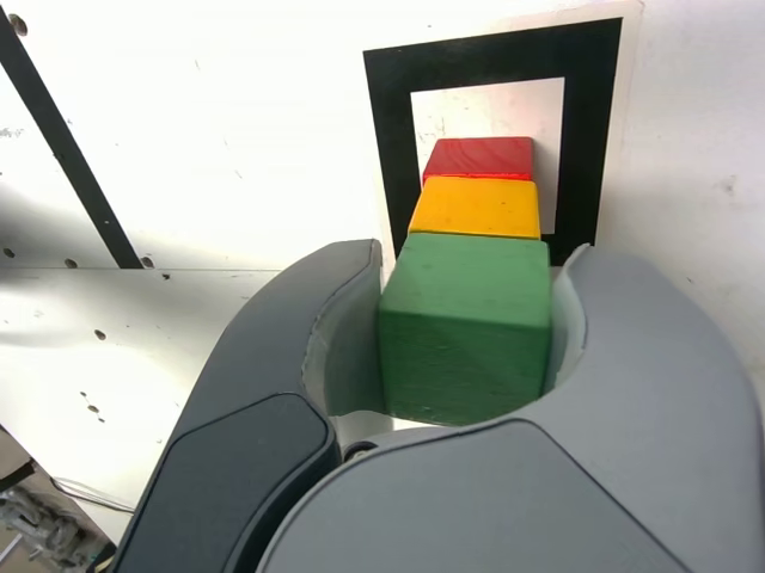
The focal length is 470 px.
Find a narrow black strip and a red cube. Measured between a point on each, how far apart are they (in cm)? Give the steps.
Narrow black strip: pixel (60, 156), depth ≈ 26.3 cm
Red cube: pixel (481, 159), depth ≈ 17.9 cm
Offset in the image plane ≈ 22.2 cm
Depth offset = 26.3 - 17.9 = 8.4 cm
Total distance = √(offset in the image plane² + depth offset²) = √(22.2² + 8.4²) = 23.7 cm
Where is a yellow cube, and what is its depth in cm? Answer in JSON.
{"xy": [476, 205], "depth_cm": 14.5}
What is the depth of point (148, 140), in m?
0.243
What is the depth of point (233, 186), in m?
0.247
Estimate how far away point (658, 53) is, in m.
0.169
